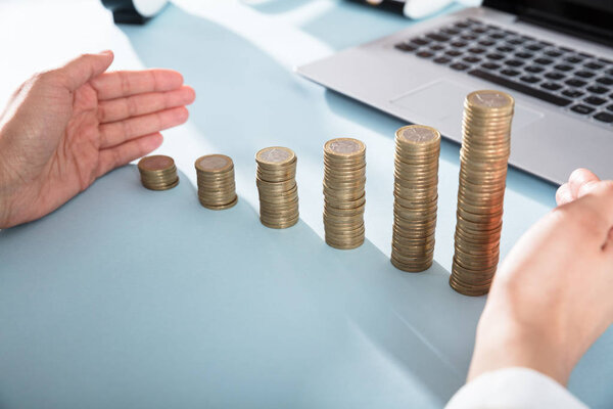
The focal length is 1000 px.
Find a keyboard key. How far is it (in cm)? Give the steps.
Pixel: (520, 87)
Edges: (470, 71), (569, 103)
Span in pixels = sqrt((569 - 470)**2 + (103 - 71)**2) = 104 px
Physical span ~ 7.8 cm
Distance from the camera = focal length * physical span / span in pixels = 1000 * 7.8 / 104 = 75.0 cm
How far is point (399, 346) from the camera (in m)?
0.547
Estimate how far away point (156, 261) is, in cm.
61.3
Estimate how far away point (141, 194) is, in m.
0.679
